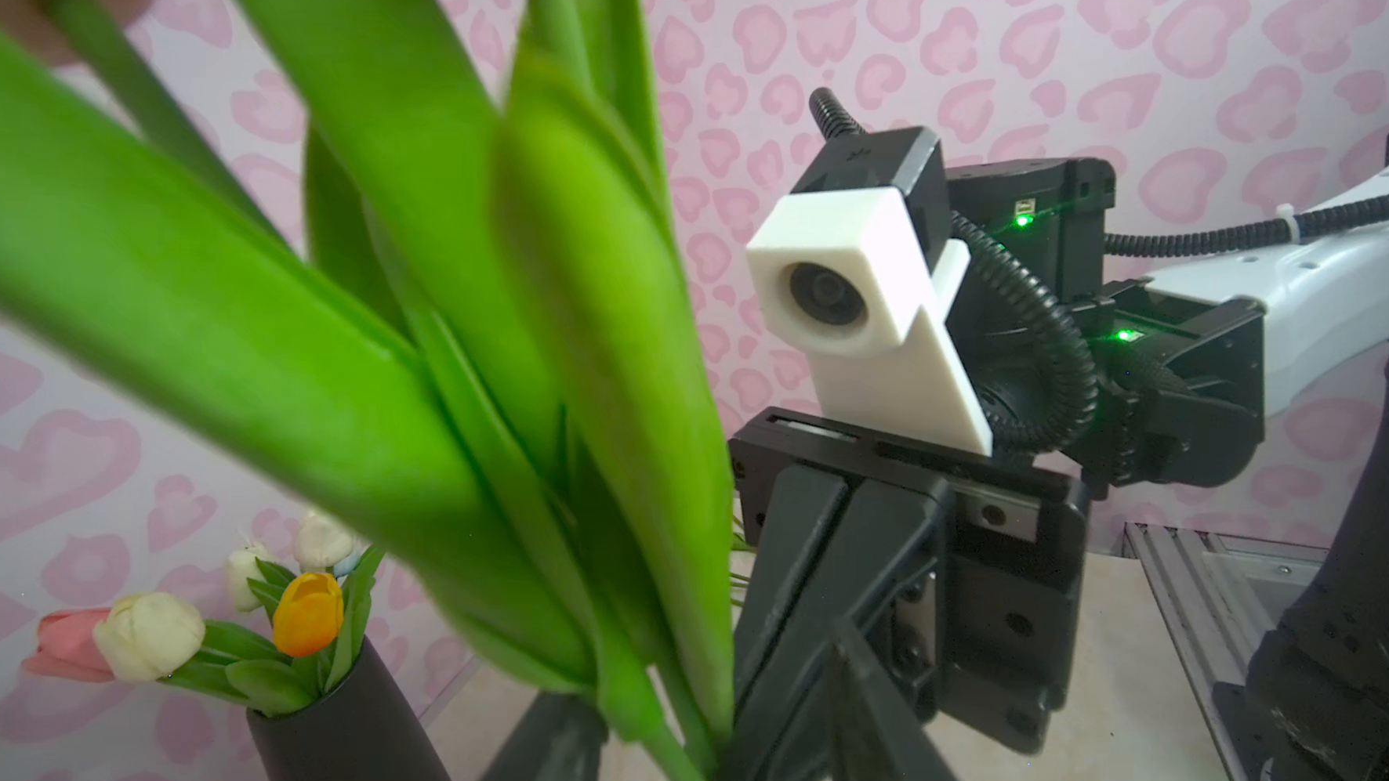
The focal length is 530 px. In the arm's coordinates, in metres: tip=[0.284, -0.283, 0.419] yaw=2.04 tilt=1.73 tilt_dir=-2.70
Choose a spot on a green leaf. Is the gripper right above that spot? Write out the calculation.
Green leaf: at (270, 685)
Going straight down, the gripper lands at: (728, 773)
Gap right in the picture ≈ -0.294 m
Gap up in the picture ≈ 0.178 m
Picture right, in the arm's axes = (cos(yaw), sin(yaw)) = (cos(2.04), sin(2.04)) = (-0.452, 0.892)
Picture up, in the arm's axes = (-sin(yaw), cos(yaw)) = (-0.892, -0.452)
Move = gap right × picture right + gap up × picture up = -0.294 × (-0.452, 0.892) + 0.178 × (-0.892, -0.452) = (-0.026, -0.343) m
Goal = tip + move = (0.284, -0.283) + (-0.026, -0.343) = (0.258, -0.626) m
Distance to move = √((-0.026)² + (-0.343)²) = 0.344 m
Lined up (within 0.02 m)? 0.344 ≥ 0.02, so no
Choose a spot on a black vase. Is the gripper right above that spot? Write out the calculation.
Black vase: at (349, 756)
Going straight down, the gripper lands at: (728, 773)
Gap right in the picture ≈ -0.278 m
Gap up in the picture ≈ 0.189 m
Picture right, in the arm's axes = (cos(yaw), sin(yaw)) = (cos(2.04), sin(2.04)) = (-0.452, 0.892)
Picture up, in the arm's axes = (-sin(yaw), cos(yaw)) = (-0.892, -0.452)
Move = gap right × picture right + gap up × picture up = -0.278 × (-0.452, 0.892) + 0.189 × (-0.892, -0.452) = (-0.043, -0.333) m
Goal = tip + move = (0.284, -0.283) + (-0.043, -0.333) = (0.241, -0.616) m
Distance to move = √((-0.043)² + (-0.333)²) = 0.336 m
Lined up (within 0.02 m)? 0.336 ≥ 0.02, so no
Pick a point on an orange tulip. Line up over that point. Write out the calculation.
Orange tulip: at (306, 619)
Going straight down, the gripper lands at: (728, 773)
Gap right in the picture ≈ -0.234 m
Gap up in the picture ≈ 0.159 m
Picture right, in the arm's axes = (cos(yaw), sin(yaw)) = (cos(2.04), sin(2.04)) = (-0.452, 0.892)
Picture up, in the arm's axes = (-sin(yaw), cos(yaw)) = (-0.892, -0.452)
Move = gap right × picture right + gap up × picture up = -0.234 × (-0.452, 0.892) + 0.159 × (-0.892, -0.452) = (-0.036, -0.281) m
Goal = tip + move = (0.284, -0.283) + (-0.036, -0.281) = (0.248, -0.564) m
Distance to move = √((-0.036)² + (-0.281)²) = 0.283 m
Lined up before moving (within 0.02 m)? 0.283 ≥ 0.02, so no
